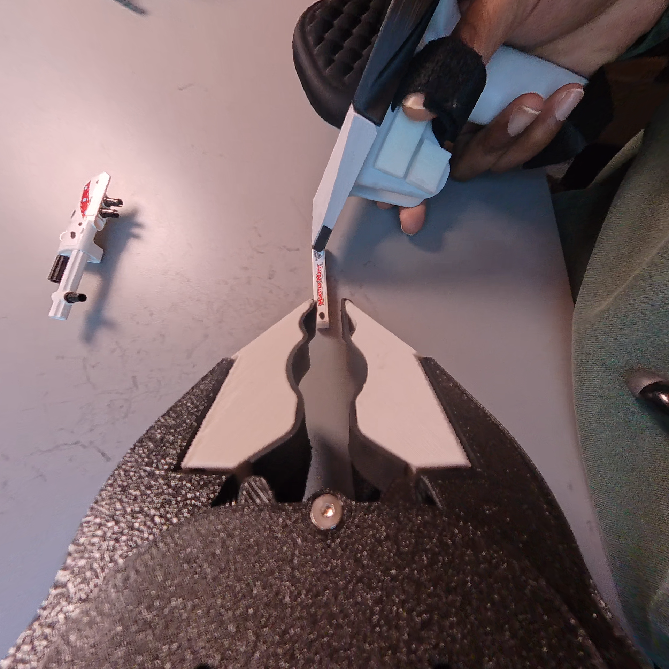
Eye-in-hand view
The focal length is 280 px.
[request] Need depth of the surface at column 554, row 389 from the camera. (Unit: m)
[reply] 0.160
[request] i need the depth for the surface at column 667, row 237
(Unit: m)
[reply] 0.123
[request] Give me the range from the camera to the surface at column 397, row 143. (Unit: m)
[reply] 0.135
[request] quick q: the surface at column 451, row 296 farther from cam than the surface at column 114, row 78?
[reply] no
[request] How far is it from the surface at column 623, row 291 over to the surface at column 114, row 78 in m?
[reply] 0.364
[request] What's the range from the camera to the surface at column 623, row 291 in m?
[reply] 0.135
[request] Guess how far the surface at column 206, row 303 is from the lens. (Unit: m)
[reply] 0.169
